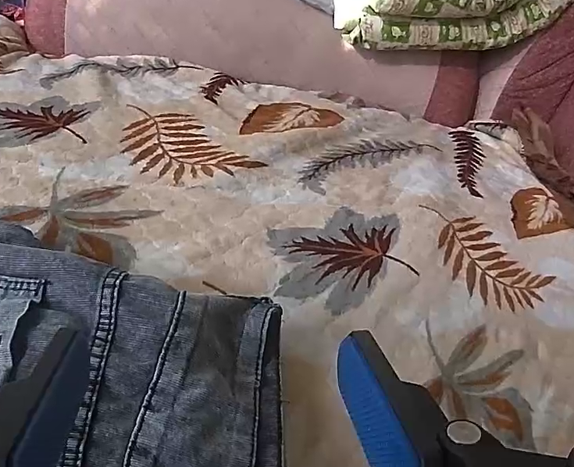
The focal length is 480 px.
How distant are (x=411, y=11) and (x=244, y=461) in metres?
0.61

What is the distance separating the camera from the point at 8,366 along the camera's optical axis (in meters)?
0.22

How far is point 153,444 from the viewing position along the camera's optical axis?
9.02 inches

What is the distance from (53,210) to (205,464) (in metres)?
0.28

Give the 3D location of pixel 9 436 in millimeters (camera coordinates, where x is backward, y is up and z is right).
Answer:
(-68, -36, -47)

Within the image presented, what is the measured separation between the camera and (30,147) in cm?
45.7

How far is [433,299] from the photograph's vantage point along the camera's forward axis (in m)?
0.44

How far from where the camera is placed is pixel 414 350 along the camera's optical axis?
0.38 m

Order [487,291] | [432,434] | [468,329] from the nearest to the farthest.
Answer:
[432,434] < [468,329] < [487,291]

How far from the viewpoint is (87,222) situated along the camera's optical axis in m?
0.40

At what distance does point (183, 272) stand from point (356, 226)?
0.634 feet

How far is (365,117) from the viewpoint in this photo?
2.335 feet

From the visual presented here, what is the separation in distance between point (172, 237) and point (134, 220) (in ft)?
0.13

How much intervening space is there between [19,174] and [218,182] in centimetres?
20.5

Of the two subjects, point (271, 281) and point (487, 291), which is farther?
point (487, 291)

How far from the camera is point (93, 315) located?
0.879ft

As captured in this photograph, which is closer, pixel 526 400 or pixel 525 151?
pixel 526 400

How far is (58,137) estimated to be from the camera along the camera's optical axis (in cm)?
48.5

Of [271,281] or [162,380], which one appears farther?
[271,281]

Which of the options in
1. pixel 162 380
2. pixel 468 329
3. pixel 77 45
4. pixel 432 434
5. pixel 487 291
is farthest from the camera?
pixel 77 45

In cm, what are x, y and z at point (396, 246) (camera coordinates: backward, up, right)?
(-48.6, -1.4, 11.3)

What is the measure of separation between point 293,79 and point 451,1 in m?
0.28

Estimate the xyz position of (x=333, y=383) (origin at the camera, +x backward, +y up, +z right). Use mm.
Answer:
(-342, -110, 36)
